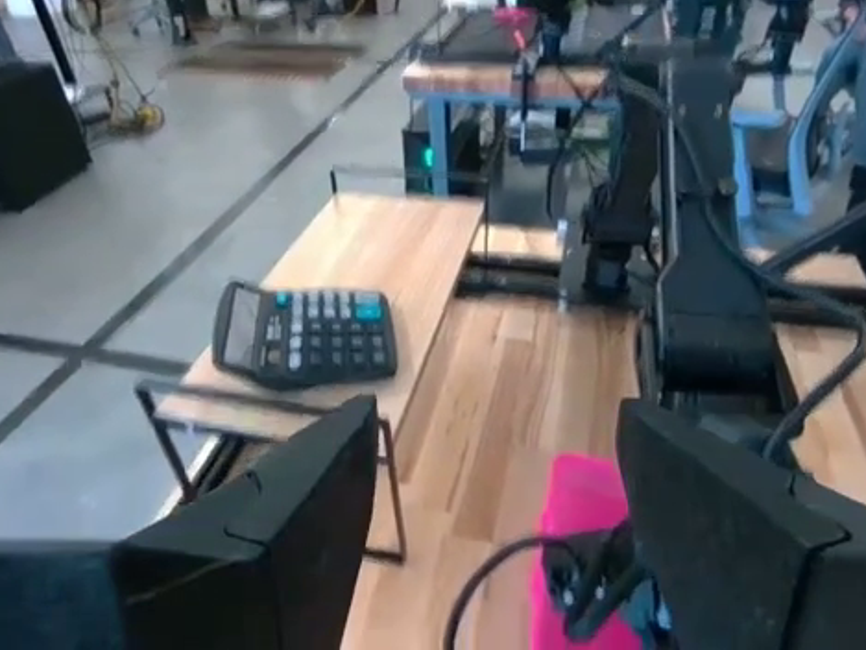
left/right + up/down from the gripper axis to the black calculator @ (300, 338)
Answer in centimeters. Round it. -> left by 14 / down by 13
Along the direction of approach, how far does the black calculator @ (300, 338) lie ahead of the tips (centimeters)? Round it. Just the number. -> 38
